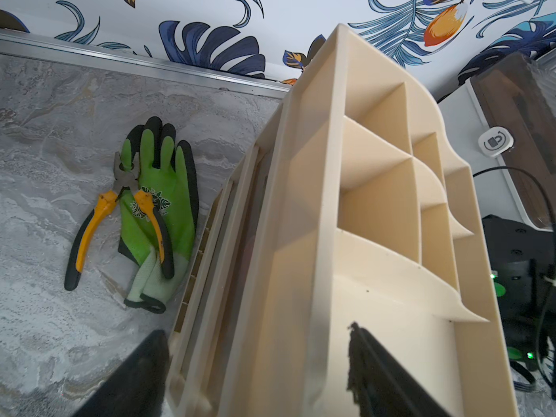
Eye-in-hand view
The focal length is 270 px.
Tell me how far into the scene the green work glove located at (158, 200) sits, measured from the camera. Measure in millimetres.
336 millimeters.
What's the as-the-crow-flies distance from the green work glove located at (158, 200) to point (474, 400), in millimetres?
339 millimeters.
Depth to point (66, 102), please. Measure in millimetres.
326 millimeters.
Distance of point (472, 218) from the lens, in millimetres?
203 millimeters.
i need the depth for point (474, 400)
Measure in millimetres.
173 millimeters.
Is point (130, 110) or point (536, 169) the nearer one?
Point (130, 110).
